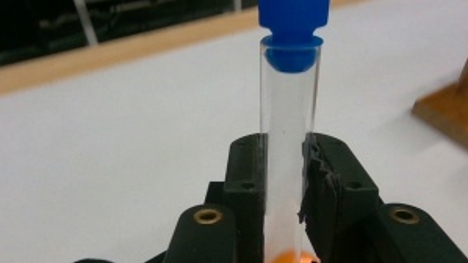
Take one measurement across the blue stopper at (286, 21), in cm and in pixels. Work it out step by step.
True size ~ 1.2 cm
Edge pixels: (260, 23), (326, 20)
Size in the image = sqrt((326 - 260)**2 + (23 - 20)**2) = 66 px
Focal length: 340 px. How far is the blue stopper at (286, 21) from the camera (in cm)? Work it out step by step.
Depth = focal length * true size / size in the image = 340 * 1.2 / 66 = 6.2 cm
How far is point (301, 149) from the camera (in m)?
0.077
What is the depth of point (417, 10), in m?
0.462
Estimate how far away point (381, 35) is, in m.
0.406
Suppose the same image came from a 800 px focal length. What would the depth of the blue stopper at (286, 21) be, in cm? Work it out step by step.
Depth = focal length * true size / size in the image = 800 * 1.2 / 66 = 14.5 cm
